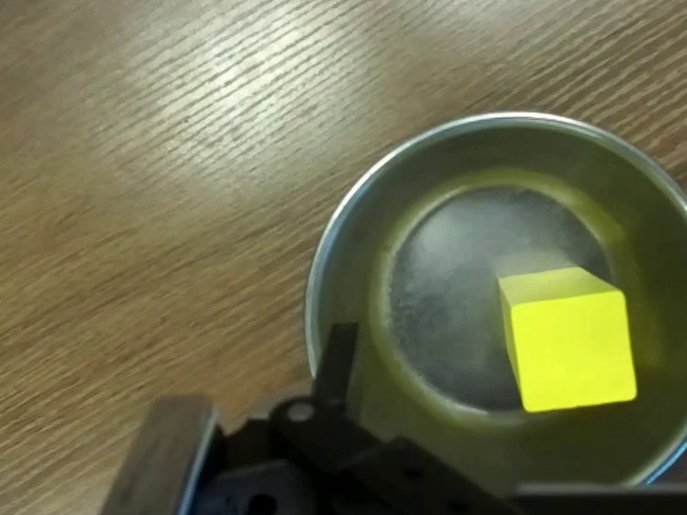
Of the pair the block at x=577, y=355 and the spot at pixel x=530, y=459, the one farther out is the spot at pixel x=530, y=459.
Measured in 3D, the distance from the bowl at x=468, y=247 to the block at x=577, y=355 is 6.9 cm.
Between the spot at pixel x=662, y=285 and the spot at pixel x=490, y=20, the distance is 10.6 cm.
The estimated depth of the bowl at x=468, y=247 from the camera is 22.6 cm.
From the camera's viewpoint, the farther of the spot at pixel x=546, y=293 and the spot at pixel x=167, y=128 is the spot at pixel x=167, y=128.
